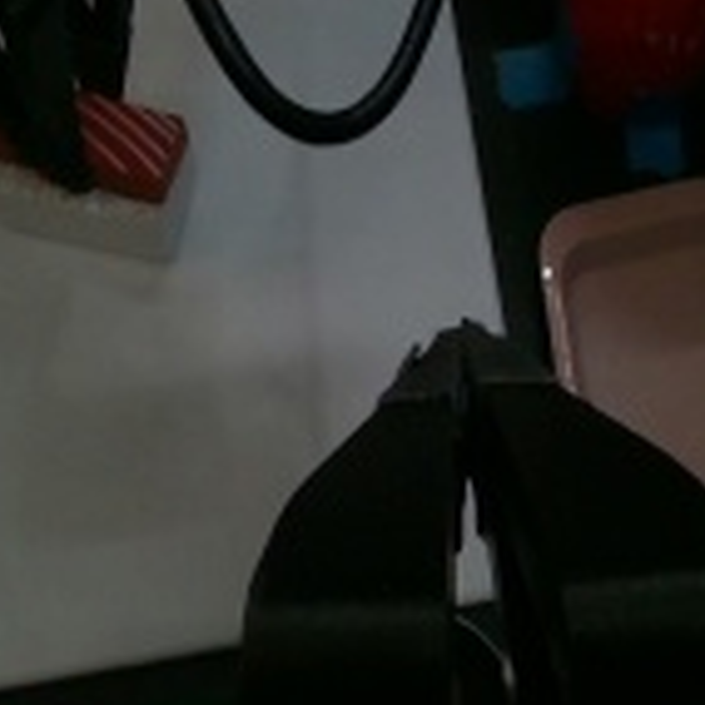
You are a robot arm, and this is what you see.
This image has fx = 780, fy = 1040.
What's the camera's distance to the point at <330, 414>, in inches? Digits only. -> 11.3
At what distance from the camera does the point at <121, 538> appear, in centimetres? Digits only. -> 27.6
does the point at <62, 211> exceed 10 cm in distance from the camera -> Yes
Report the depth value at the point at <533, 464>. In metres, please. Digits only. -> 0.094
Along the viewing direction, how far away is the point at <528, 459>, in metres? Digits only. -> 0.095
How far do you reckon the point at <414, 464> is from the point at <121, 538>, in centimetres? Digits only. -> 20.4
